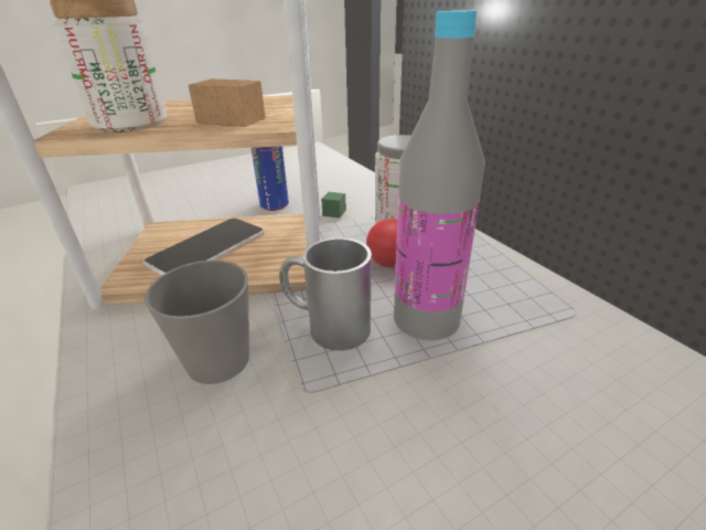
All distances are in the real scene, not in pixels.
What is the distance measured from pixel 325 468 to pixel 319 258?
202 millimetres

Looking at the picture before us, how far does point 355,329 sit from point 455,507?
180 mm

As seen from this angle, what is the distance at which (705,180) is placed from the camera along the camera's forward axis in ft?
1.964

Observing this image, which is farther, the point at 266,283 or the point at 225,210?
the point at 225,210

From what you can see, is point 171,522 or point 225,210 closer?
point 171,522

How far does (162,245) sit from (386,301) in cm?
34.4

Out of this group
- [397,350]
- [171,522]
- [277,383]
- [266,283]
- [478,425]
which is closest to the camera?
[171,522]

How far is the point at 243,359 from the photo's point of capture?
0.407m

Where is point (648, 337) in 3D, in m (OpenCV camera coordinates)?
(0.318, 0.078, 0.440)

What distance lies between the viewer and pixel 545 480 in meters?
0.312

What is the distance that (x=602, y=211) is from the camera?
0.746 meters

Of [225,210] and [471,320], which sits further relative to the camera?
[225,210]

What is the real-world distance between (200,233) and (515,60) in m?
0.690

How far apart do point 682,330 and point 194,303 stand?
765 mm

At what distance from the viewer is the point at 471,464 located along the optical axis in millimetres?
325

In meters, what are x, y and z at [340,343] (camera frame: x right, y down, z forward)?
(-0.013, 0.082, 0.425)

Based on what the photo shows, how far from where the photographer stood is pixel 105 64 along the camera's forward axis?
0.390 m

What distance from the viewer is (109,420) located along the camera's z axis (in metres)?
0.367

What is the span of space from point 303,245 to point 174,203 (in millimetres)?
327

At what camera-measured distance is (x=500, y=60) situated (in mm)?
845

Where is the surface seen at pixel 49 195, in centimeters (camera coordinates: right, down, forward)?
(-31.3, -7.1, 42.2)

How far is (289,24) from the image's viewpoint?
1.177 ft

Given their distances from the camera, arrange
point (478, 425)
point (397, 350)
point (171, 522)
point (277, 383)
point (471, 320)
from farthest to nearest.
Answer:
1. point (471, 320)
2. point (397, 350)
3. point (277, 383)
4. point (478, 425)
5. point (171, 522)
